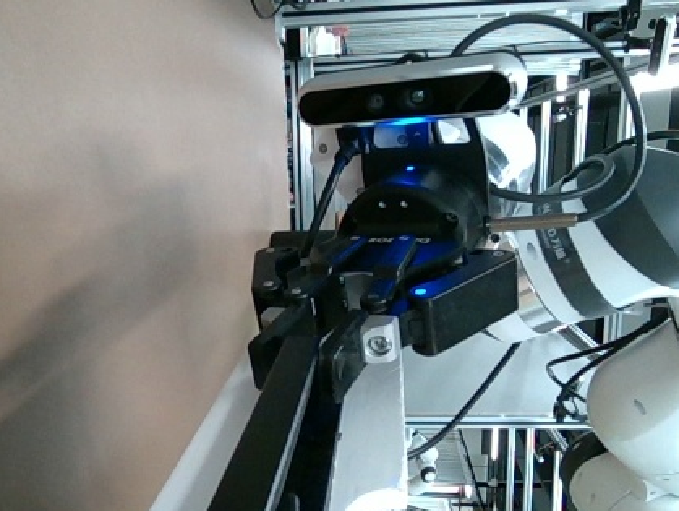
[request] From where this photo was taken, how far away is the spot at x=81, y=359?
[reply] 0.398 m
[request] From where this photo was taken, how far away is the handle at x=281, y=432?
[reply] 0.152 m
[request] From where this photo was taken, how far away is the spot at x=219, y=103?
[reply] 0.801 m
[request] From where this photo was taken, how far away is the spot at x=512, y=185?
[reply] 0.379 m
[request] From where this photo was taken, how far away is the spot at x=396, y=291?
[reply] 0.257 m
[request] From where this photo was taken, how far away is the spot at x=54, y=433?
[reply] 0.358 m
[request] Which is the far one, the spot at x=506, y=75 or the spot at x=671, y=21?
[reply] the spot at x=671, y=21
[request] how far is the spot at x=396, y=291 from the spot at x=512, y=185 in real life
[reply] 0.154 m
